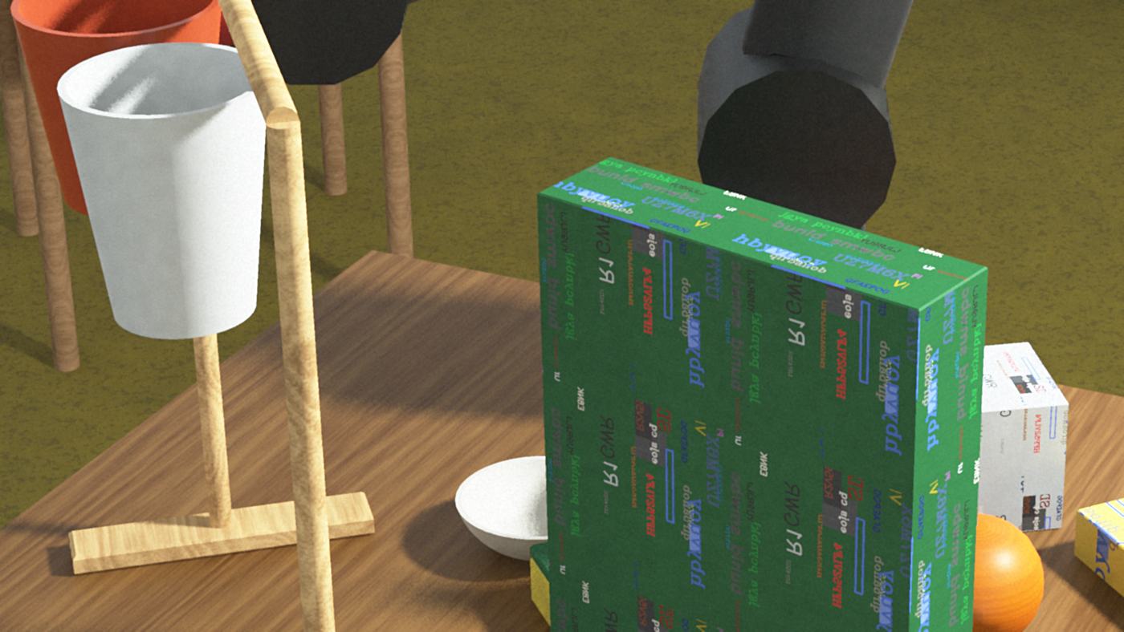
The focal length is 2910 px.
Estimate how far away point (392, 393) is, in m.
1.709
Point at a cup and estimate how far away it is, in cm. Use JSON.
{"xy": [170, 183], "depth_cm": 108.5}
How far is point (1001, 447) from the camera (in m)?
1.520
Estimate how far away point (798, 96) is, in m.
1.539
